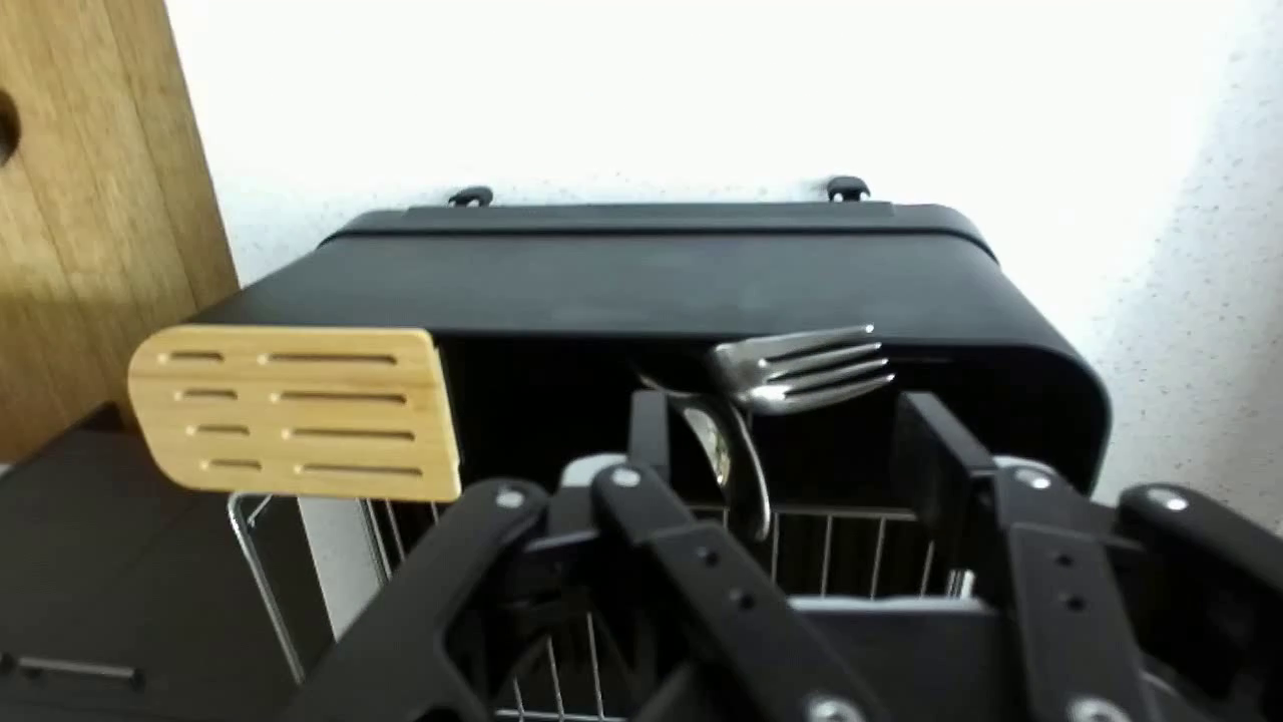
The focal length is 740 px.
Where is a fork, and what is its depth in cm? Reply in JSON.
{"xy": [802, 371], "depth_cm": 20.8}
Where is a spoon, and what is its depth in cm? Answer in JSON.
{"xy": [739, 465], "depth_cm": 23.0}
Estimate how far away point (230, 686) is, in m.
1.141
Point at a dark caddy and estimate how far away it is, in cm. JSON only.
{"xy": [643, 282], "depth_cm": 25.3}
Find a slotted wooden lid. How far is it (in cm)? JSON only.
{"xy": [301, 409], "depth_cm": 24.0}
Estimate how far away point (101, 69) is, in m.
1.387
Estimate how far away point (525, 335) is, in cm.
21.9
